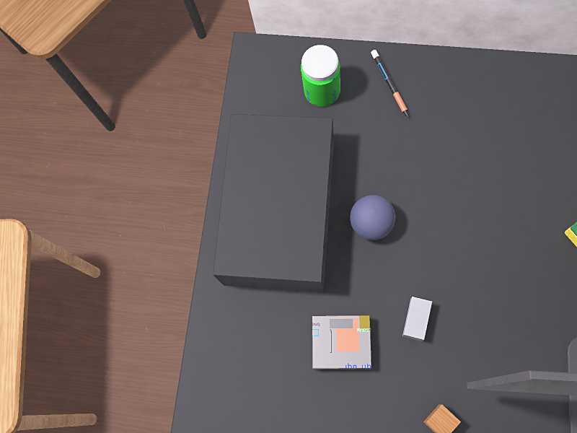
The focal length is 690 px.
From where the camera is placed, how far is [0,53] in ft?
6.82

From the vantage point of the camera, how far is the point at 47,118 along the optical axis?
2.01 metres

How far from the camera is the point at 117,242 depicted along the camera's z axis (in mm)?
1890

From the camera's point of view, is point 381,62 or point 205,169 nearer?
point 381,62

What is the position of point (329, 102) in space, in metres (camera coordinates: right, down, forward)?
(0.068, -0.188, 1.142)

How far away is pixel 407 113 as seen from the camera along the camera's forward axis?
3.723ft

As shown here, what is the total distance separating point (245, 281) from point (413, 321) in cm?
25.6

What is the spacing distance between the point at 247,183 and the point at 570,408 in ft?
1.87

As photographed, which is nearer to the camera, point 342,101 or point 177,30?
point 342,101

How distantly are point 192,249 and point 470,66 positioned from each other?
0.97 m

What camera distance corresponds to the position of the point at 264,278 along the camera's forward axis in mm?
999

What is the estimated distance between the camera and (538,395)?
39.79 inches

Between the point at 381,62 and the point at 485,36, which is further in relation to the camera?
the point at 485,36

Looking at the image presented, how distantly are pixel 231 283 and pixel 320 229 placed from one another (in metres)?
0.17

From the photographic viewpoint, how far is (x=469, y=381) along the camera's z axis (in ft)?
3.36

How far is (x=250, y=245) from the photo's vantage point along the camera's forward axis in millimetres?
1010

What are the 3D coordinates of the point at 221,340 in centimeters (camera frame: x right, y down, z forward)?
(-10.3, 19.1, 107.0)
